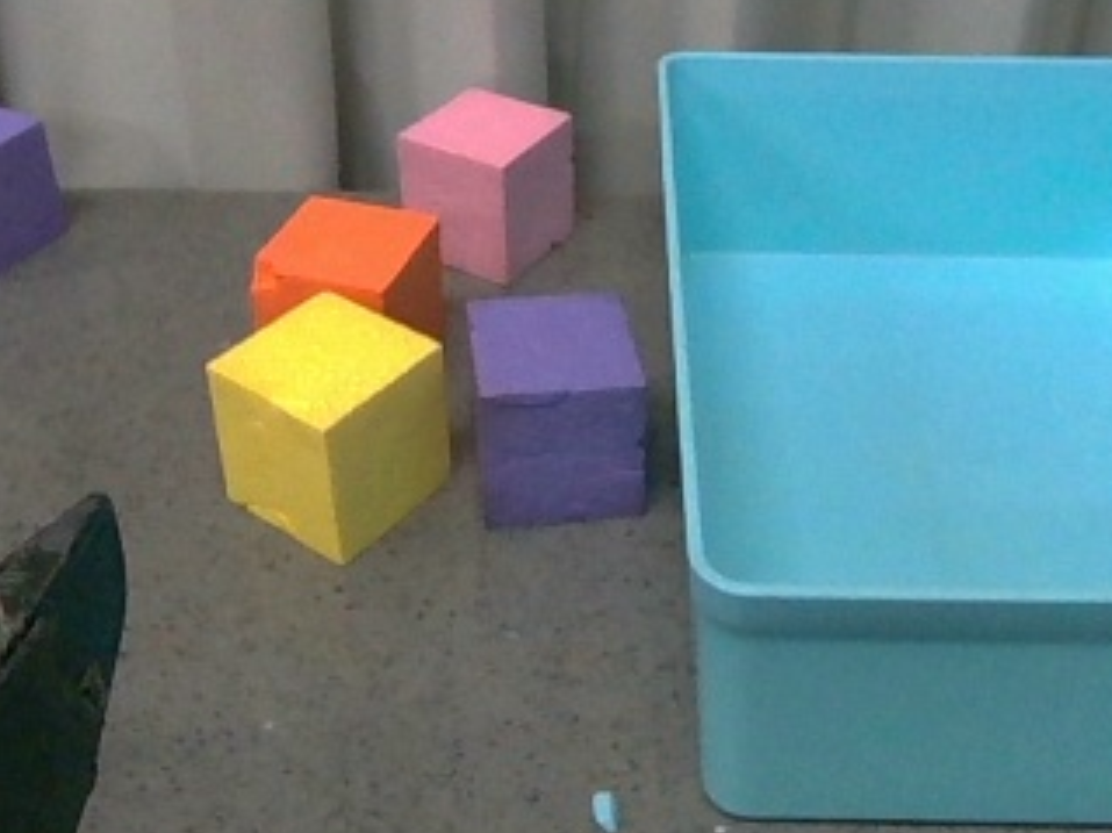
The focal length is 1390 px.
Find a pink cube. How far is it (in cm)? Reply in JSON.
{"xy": [486, 162], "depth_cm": 62.7}
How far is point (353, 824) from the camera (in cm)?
39.7
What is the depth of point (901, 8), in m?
0.723
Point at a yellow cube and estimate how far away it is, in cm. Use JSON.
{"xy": [329, 413], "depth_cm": 46.1}
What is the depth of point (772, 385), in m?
0.572
